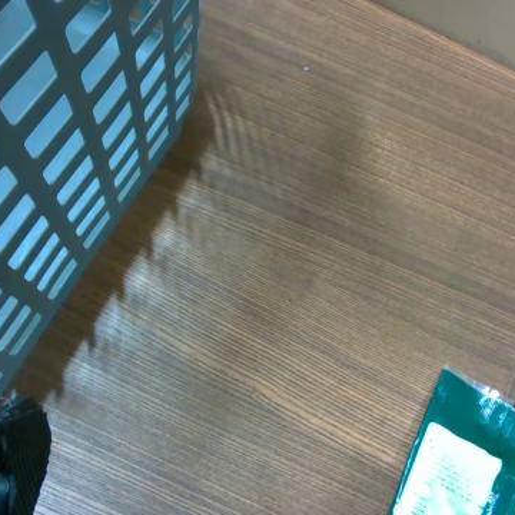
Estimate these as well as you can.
Q: Swiping the crinkled pale green packet at (467, 474) toward the gripper: right or left, from the camera's view?
A: left
Q: Is the basket at (12, 102)'s pixel x-coordinate less than half the image width?
A: yes
Q: If the crinkled pale green packet at (467, 474) slid sideways at a constant speed, which way, right or left, would get it out of the photo sooner?
A: right
